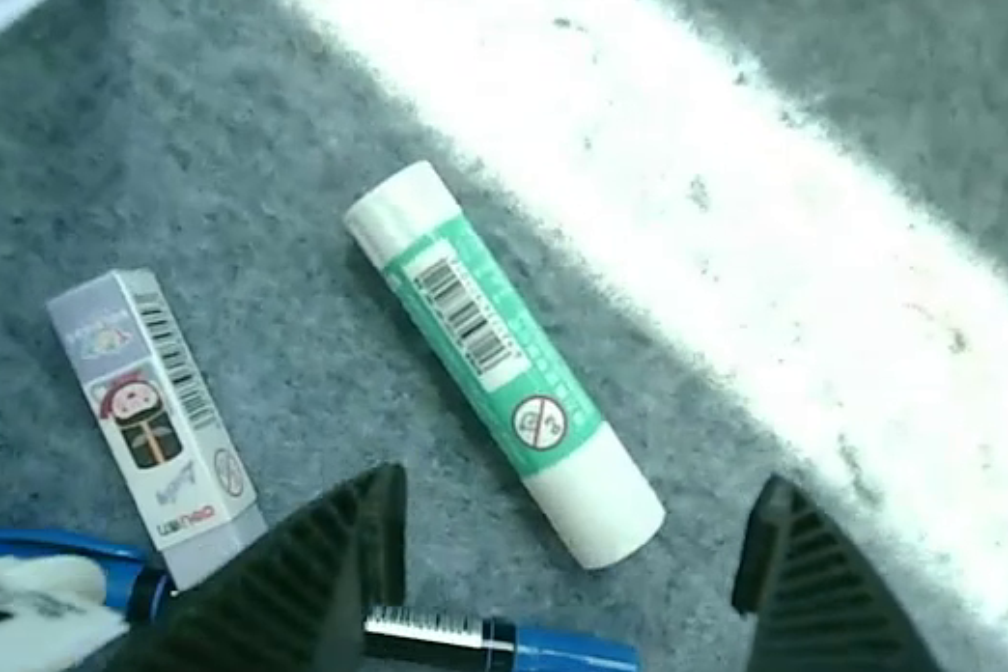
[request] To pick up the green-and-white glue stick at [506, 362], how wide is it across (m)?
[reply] 0.019 m
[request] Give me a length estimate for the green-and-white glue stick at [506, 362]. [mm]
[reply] 82 mm
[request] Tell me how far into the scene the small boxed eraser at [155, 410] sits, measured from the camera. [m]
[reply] 0.160 m
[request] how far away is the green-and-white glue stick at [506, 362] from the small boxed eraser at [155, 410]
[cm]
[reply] 6.5 cm
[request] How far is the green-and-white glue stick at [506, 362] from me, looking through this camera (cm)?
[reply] 15.7 cm
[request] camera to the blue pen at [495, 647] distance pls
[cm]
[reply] 17.0 cm
